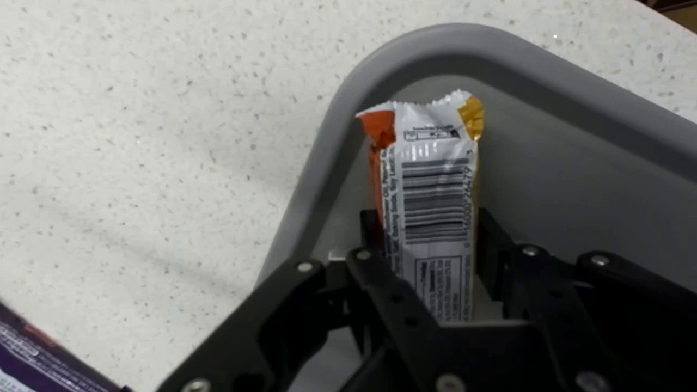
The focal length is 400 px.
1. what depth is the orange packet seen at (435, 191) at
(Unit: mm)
147 millimetres
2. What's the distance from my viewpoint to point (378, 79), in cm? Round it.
16 centimetres
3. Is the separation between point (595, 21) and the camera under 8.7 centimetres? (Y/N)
N
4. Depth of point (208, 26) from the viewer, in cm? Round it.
18 centimetres
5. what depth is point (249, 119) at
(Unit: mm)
192 millimetres
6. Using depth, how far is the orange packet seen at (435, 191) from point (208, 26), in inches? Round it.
5 inches
